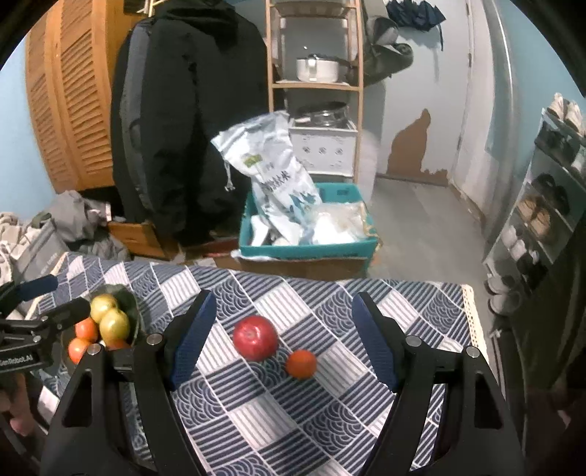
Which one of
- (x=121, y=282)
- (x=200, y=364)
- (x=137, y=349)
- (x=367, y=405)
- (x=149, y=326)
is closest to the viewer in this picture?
(x=137, y=349)

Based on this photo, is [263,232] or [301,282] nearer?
[301,282]

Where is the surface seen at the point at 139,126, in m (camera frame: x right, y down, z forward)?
(-0.397, -0.303, 0.476)

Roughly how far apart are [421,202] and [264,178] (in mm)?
1236

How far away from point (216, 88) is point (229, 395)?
0.681m

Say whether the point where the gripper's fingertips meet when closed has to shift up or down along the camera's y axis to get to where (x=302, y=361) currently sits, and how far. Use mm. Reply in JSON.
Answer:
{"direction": "down", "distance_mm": 145}

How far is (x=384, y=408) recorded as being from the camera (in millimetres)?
247

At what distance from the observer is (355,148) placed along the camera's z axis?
2.176 ft

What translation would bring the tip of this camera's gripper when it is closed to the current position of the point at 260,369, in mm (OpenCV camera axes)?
(-37, 175, 188)

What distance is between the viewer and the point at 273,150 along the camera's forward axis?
584mm

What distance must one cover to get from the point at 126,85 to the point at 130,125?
0.136 metres

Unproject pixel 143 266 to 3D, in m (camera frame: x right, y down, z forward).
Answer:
(-0.336, 0.071, 0.464)

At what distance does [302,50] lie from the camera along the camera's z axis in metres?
0.705

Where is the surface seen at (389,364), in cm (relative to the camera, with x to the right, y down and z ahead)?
(3.9, 4.7, 6.6)

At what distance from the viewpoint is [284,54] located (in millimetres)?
723

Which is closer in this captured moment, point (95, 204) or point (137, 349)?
point (137, 349)

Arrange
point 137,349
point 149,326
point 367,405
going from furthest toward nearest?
1. point 149,326
2. point 367,405
3. point 137,349

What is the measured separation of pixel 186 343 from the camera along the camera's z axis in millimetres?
77

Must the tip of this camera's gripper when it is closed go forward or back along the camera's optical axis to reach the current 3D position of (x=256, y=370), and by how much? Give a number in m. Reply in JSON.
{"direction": "forward", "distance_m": 0.186}

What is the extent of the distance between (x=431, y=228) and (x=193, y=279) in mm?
1254

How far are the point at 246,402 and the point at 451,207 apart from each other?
164.1 centimetres

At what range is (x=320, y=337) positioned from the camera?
1.165ft

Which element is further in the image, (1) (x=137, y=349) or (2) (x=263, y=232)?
(2) (x=263, y=232)

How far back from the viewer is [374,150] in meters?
0.975

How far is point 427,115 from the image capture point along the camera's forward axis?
3.807 ft

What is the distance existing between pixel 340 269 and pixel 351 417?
0.394m

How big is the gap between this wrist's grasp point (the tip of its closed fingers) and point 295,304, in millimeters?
278
